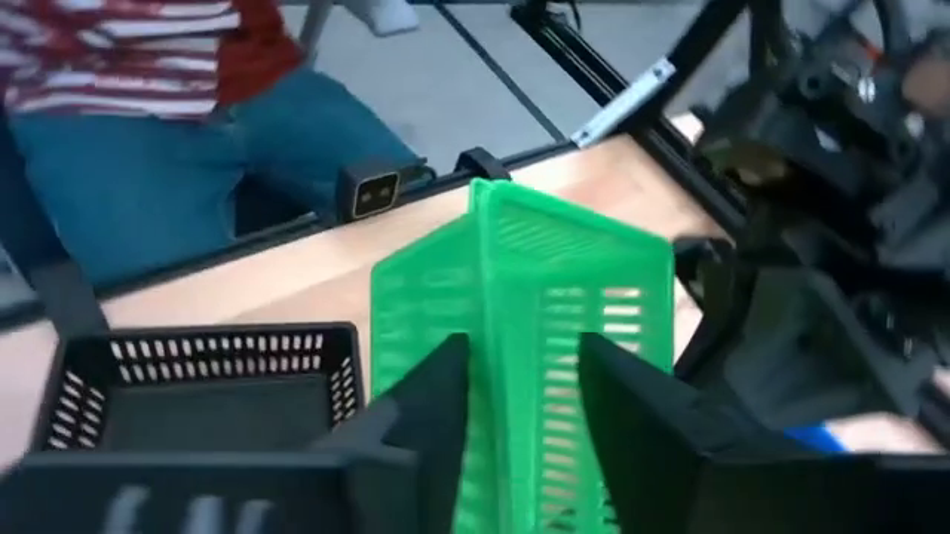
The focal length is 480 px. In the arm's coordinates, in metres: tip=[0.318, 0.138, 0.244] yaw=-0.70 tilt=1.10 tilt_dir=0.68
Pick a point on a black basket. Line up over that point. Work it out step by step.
Black basket: pixel (210, 387)
Going straight down, the gripper lands at: (512, 356)
Offset right in the image ≈ -0.106 m
Offset up in the image ≈ 0.085 m (as if seen from straight overhead; perspective puts the point's pixel below the landing spot)
Image right, in the arm's axes = (cos(yaw), sin(yaw)) = (cos(-0.70), sin(-0.70)) = (0.765, -0.644)
Image up, in the arm's axes = (-sin(yaw), cos(yaw)) = (0.644, 0.765)
Move = offset right × image right + offset up × image up = -0.106 × (0.765, -0.644) + 0.085 × (0.644, 0.765) = (-0.026, 0.133) m
New position = tip + move = (0.318, 0.138) + (-0.026, 0.133) = (0.292, 0.271) m
Length of the move = √((-0.026)² + 0.133²) = 0.136 m
Lined up before moving (within 0.02 m)? 0.136 ≥ 0.02, so no
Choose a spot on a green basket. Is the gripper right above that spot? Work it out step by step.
Green basket: pixel (532, 273)
Going straight down, the gripper lands at: (512, 356)
Offset right in the image ≈ 0.028 m
Offset up in the image ≈ 0.063 m
Image right, in the arm's axes = (cos(yaw), sin(yaw)) = (cos(-0.70), sin(-0.70)) = (0.765, -0.644)
Image up, in the arm's axes = (-sin(yaw), cos(yaw)) = (0.644, 0.765)
Move = offset right × image right + offset up × image up = 0.028 × (0.765, -0.644) + 0.063 × (0.644, 0.765) = (0.062, 0.030) m
New position = tip + move = (0.318, 0.138) + (0.062, 0.030) = (0.380, 0.168) m
Length of the move = √(0.062² + 0.030²) = 0.069 m
Lined up (within 0.02 m)? 0.069 ≥ 0.02, so no
